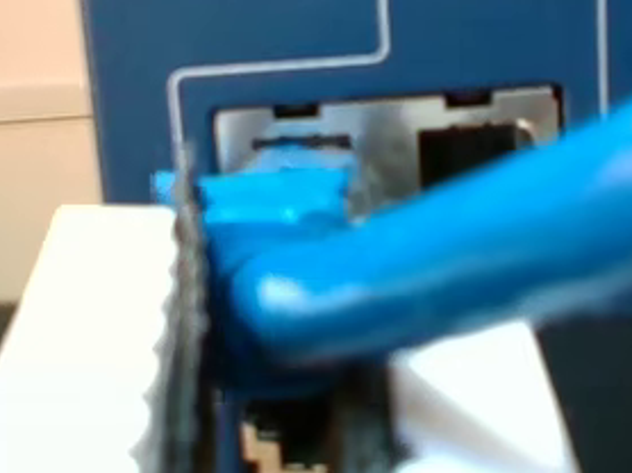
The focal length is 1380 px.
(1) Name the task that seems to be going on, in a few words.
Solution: plugging in a blue cable
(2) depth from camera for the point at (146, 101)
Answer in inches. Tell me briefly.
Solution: Its depth is about 4.1 in.
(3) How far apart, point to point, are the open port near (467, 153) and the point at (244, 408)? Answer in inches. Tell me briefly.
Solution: My estimate is 1.0 in.
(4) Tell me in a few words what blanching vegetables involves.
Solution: brief boiling, then ice water
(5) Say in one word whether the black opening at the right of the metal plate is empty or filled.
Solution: Empty
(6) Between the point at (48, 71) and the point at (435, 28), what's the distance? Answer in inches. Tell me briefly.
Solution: About 90.0 in.
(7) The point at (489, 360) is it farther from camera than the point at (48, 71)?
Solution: No
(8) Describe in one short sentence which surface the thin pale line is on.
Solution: The thin pale line is on the dark blue panel.
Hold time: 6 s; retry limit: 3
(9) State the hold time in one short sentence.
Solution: The hold time is 6 s.
